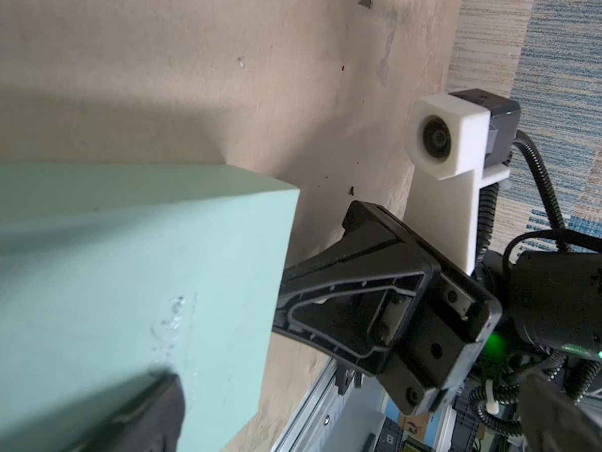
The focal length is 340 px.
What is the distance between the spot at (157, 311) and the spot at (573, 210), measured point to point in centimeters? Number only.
63.2
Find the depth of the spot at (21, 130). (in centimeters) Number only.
8.5
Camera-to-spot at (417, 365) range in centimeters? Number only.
18.1
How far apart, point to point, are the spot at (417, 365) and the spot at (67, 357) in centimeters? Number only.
15.7
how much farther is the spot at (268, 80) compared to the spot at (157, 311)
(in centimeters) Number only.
5.7
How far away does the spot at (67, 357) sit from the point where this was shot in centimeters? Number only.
7.4
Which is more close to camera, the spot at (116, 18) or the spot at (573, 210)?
spot at (116, 18)
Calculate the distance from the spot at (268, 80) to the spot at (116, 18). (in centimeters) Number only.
6.4
